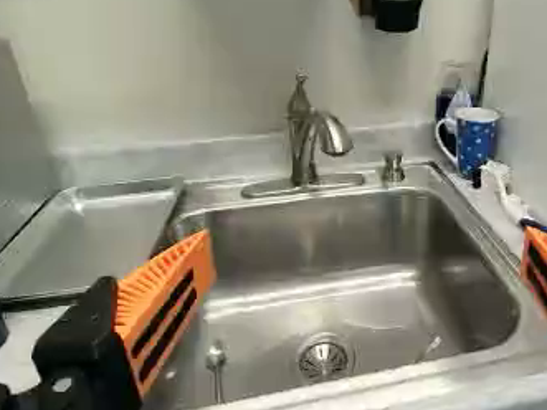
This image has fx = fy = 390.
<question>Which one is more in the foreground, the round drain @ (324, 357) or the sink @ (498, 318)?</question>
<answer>the sink</answer>
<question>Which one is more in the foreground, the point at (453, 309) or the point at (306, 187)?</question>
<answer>the point at (453, 309)</answer>
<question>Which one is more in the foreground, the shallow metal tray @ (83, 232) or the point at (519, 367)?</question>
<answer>the point at (519, 367)</answer>
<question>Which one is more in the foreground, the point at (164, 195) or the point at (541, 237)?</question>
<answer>the point at (541, 237)</answer>
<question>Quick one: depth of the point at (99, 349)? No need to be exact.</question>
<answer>13 cm</answer>
